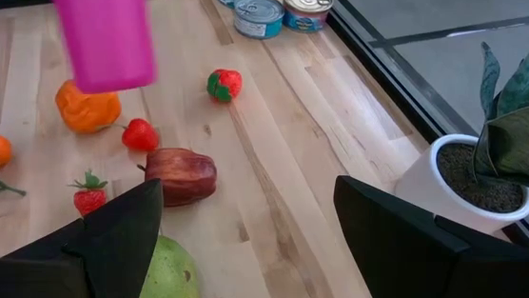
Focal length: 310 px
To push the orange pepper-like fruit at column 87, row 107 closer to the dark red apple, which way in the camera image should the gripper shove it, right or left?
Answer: right
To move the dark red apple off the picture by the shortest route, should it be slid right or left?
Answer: left
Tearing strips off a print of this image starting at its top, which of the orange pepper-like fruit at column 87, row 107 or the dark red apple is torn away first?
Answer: the orange pepper-like fruit
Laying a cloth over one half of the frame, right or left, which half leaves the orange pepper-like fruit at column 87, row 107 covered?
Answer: left
